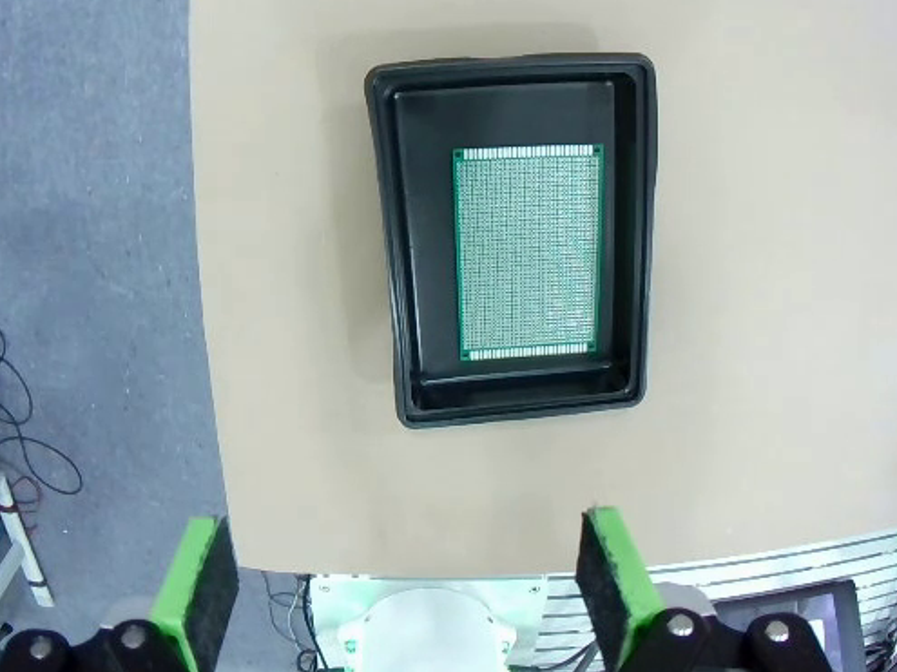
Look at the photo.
Measure the width of the green board near x=528, y=203 from the image. I need it in inches.
=> 3.1 in
